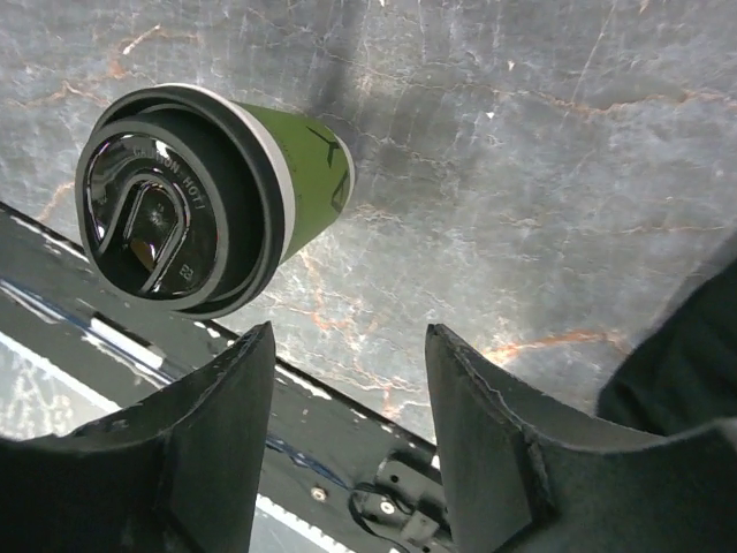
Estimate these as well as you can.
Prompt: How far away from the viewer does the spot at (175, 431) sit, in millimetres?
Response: I'd estimate 70 millimetres.

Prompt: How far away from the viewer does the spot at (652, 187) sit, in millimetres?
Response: I'd estimate 236 millimetres.

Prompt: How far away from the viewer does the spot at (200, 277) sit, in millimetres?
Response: I'd estimate 179 millimetres.

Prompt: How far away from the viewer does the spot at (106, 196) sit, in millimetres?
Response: I'd estimate 183 millimetres.

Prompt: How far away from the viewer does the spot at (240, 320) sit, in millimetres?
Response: I'd estimate 340 millimetres.

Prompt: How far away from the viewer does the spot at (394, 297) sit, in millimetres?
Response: I'd estimate 297 millimetres.

